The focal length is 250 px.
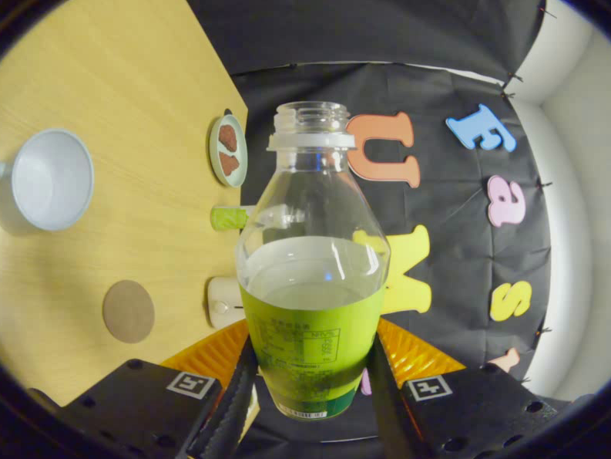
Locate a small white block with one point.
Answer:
(224, 301)

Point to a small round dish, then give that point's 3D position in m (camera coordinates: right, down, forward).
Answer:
[227, 150], at (-0.218, -0.246, 0.632)

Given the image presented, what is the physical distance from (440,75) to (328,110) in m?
1.262

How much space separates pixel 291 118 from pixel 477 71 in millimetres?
1468

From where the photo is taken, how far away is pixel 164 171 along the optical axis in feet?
1.263

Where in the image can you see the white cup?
(48, 180)

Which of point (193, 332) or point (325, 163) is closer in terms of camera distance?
point (325, 163)

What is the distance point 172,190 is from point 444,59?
4.204 ft

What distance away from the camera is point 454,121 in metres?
0.816

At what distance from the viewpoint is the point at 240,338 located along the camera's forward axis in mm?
118

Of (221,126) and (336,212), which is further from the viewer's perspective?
(221,126)

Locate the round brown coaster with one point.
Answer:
[128,312]

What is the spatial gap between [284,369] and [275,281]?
0.057 metres

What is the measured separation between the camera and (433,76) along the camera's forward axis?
0.832 meters

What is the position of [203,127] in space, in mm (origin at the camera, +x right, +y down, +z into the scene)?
(-250, -276, 512)

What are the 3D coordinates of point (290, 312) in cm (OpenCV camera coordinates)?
(-0.6, 3.5, 8.5)

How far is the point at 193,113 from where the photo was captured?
0.462 metres

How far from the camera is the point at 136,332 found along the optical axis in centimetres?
27.2

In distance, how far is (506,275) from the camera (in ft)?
2.437

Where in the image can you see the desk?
(125, 76)

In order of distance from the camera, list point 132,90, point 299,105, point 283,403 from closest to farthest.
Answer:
point 299,105 → point 283,403 → point 132,90

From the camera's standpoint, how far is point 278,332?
0.091m

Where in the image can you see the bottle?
(310,276)
